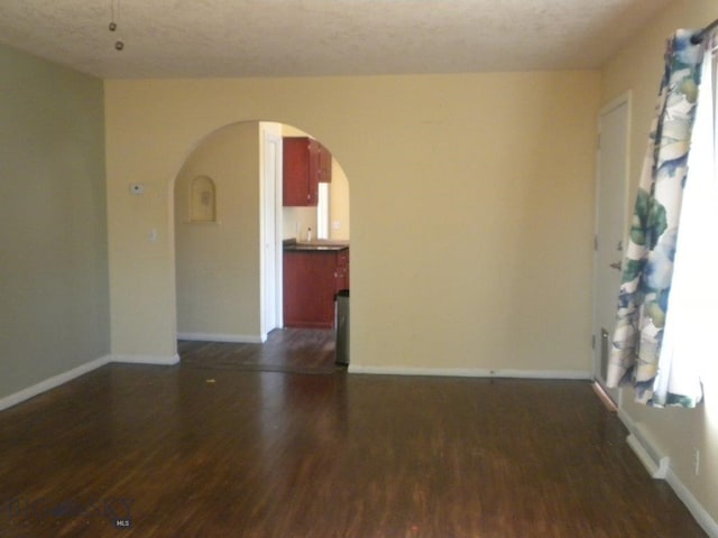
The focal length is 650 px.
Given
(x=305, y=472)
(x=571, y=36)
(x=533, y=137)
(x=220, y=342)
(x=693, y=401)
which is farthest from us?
(x=220, y=342)

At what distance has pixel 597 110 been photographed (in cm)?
503

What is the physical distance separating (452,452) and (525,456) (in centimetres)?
41

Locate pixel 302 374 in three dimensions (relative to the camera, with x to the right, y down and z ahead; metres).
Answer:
(-0.47, 0.88, 5.42)

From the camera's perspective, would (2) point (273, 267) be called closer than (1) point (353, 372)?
No

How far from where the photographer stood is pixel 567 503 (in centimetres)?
309

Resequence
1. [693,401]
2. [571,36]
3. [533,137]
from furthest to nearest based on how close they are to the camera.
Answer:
[533,137] > [571,36] > [693,401]

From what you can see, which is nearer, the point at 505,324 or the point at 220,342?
the point at 505,324

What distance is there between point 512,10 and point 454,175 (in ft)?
5.75

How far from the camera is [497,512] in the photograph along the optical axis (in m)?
2.99

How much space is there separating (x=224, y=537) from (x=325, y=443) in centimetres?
117

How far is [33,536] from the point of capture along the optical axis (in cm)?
275

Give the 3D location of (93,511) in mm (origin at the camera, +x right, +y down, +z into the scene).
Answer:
(-1211, 1109, 2967)

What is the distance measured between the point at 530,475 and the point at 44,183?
12.8 ft

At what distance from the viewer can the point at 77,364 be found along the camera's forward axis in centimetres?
528

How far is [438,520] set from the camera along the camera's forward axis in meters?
2.91

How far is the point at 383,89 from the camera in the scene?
521 centimetres

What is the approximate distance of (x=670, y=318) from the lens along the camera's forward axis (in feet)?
9.20

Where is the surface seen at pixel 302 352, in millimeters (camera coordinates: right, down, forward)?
(-542, 799, 6215)

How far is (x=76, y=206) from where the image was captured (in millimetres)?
5195

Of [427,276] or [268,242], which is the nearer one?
[427,276]

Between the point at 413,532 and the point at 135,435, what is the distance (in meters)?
1.98

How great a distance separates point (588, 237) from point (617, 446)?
1.88m
